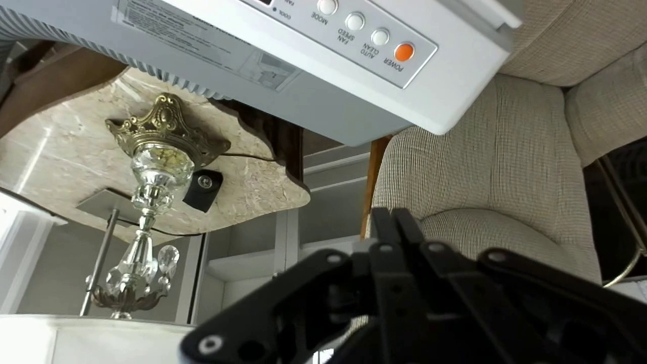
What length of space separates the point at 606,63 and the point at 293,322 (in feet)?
3.116

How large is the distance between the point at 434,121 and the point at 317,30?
0.154m

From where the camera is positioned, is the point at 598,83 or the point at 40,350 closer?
the point at 40,350

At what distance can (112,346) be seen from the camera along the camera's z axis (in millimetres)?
374

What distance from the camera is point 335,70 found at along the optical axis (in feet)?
1.045

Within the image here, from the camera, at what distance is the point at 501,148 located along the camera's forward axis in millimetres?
755

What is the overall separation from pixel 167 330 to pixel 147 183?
38.2 centimetres

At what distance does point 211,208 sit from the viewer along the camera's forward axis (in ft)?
3.406

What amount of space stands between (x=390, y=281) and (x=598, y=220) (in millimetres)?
1081

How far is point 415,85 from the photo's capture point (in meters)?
0.340

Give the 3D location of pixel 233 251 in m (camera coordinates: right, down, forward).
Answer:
(-0.447, 0.327, 1.808)

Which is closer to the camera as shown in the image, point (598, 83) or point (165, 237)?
point (598, 83)

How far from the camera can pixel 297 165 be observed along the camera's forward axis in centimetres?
103.2

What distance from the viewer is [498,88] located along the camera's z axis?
2.688 ft

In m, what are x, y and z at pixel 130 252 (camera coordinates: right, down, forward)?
(-0.336, 0.117, 0.640)

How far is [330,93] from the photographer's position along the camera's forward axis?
1.224ft

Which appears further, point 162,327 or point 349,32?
point 162,327
